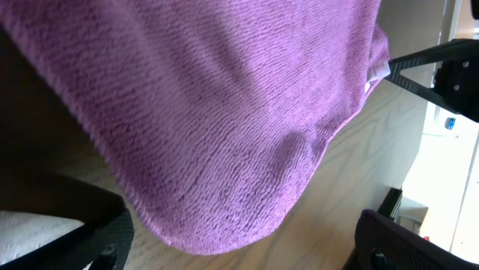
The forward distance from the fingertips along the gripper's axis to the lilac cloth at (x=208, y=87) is 1.5 in.
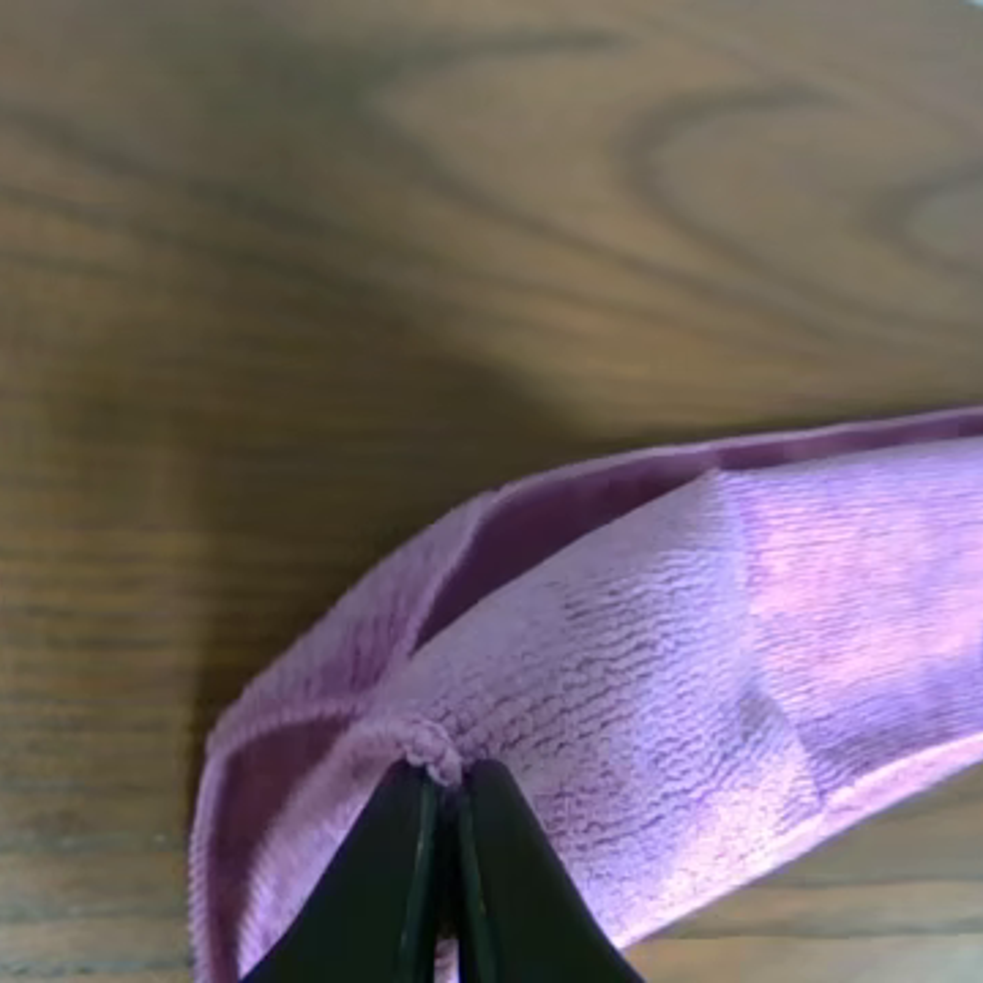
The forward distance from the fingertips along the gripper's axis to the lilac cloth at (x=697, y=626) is 3.0 in.
